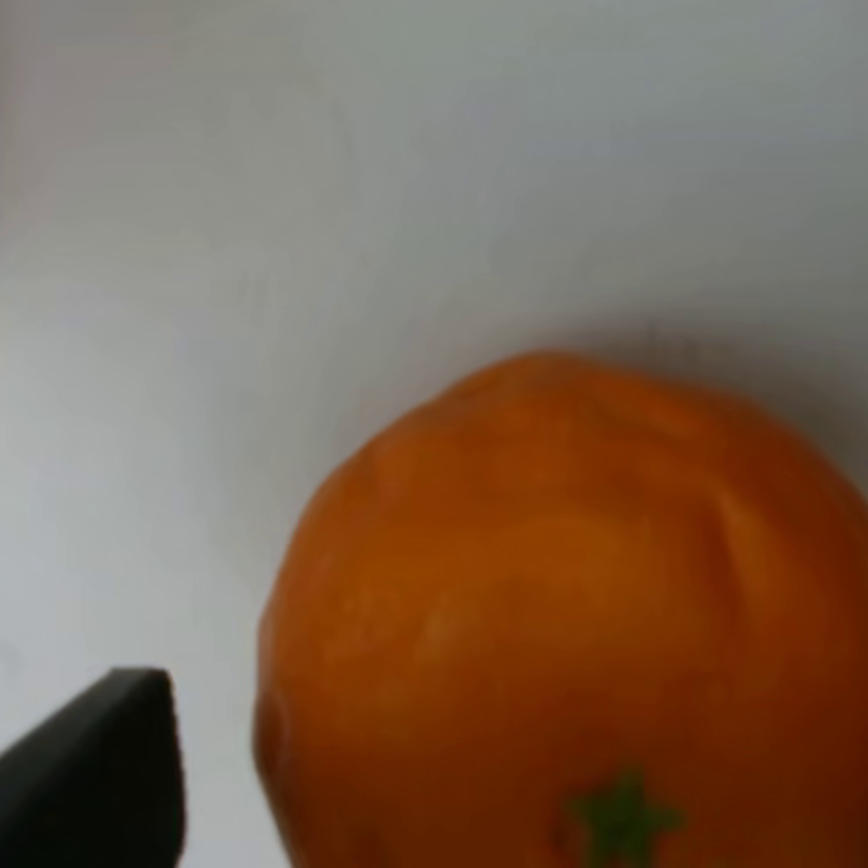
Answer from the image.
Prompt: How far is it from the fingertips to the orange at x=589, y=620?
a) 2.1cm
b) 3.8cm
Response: a

